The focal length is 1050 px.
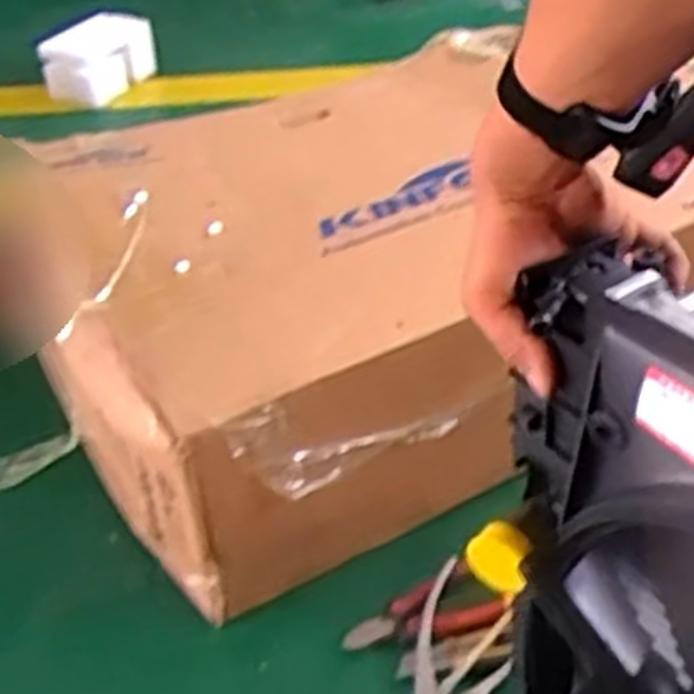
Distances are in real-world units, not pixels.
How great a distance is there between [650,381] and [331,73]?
4.523ft

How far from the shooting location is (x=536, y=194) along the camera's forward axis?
21.54 inches

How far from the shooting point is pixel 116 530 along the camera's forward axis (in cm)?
101.9

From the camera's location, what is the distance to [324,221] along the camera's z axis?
3.793 feet

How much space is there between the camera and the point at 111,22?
5.936 ft

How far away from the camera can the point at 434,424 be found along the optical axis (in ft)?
3.086

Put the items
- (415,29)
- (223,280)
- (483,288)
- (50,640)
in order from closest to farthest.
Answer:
(483,288)
(50,640)
(223,280)
(415,29)

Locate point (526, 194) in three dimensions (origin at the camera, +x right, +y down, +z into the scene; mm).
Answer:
(95, -81, 546)

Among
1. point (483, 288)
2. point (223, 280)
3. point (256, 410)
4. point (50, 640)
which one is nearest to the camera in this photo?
point (483, 288)

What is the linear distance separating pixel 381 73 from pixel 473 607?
987mm

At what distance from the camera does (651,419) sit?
488 mm

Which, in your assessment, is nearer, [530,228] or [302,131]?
[530,228]

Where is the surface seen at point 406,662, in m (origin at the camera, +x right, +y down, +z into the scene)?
(0.049, 0.255, 0.870)

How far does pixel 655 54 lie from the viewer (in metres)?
0.439

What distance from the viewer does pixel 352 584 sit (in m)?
0.948

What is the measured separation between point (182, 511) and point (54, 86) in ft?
3.738

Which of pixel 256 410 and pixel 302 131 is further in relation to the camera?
pixel 302 131

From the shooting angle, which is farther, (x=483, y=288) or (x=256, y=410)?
(x=256, y=410)

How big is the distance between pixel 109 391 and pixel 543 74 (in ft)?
1.862

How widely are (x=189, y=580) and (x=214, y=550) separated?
57mm

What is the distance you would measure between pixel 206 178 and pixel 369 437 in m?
0.496

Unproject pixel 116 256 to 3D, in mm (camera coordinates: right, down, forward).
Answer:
(-250, -99, 1157)

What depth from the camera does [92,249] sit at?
114.2 centimetres
